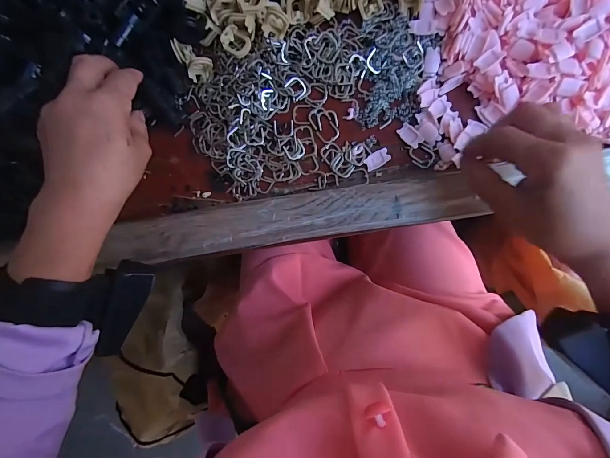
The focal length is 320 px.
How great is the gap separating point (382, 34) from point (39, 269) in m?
0.33

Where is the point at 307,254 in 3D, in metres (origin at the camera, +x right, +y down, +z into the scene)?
(0.003, 0.034, 0.426)

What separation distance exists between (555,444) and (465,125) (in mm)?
243

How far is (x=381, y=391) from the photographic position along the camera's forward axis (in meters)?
0.18

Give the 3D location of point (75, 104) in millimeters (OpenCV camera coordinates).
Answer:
(-151, -81, 207)

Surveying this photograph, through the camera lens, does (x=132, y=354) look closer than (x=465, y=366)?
No

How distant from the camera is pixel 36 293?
0.650ft

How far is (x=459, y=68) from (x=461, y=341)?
257 mm

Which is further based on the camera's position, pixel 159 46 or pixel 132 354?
pixel 132 354

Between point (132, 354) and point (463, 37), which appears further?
point (132, 354)

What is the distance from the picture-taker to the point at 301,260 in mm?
418

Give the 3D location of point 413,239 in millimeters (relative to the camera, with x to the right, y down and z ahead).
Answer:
(137, 13, 398)

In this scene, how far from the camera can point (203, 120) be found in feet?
1.01

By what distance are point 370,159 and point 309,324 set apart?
0.18 m

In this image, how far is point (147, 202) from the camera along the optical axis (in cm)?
31.1

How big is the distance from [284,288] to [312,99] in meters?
0.22

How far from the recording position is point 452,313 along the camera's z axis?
0.33 meters

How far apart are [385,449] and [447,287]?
0.28 meters

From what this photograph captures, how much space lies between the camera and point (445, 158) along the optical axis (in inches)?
11.43

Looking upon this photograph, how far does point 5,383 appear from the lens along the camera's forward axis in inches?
7.11

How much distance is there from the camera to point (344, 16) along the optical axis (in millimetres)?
300
